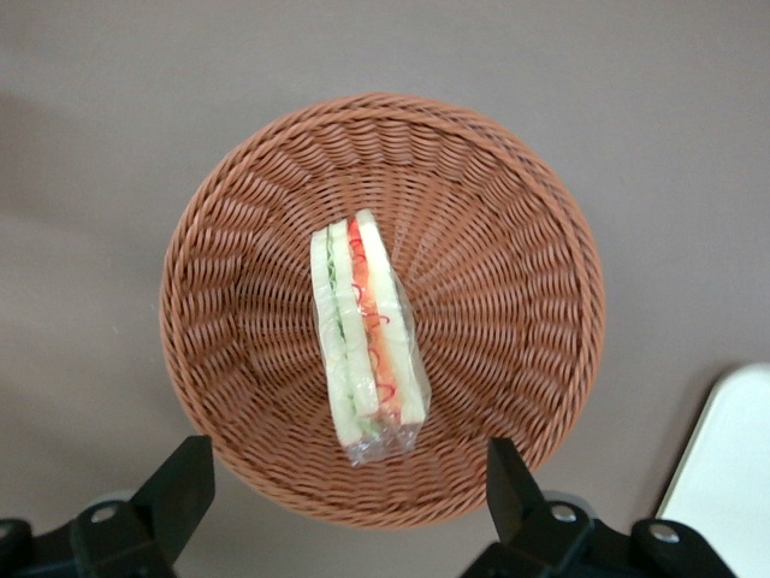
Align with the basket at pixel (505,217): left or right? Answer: Looks like right.
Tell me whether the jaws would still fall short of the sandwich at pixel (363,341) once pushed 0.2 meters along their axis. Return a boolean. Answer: False
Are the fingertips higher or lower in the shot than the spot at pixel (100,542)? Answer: The fingertips are higher in the shot.
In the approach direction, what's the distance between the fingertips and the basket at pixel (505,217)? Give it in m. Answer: About 0.182 meters along the axis.
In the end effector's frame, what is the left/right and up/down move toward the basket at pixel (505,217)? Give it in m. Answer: Go 0.096 meters to the right and 0.078 meters up.
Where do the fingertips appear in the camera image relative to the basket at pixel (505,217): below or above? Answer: The fingertips appear below the basket at pixel (505,217) in the camera image.
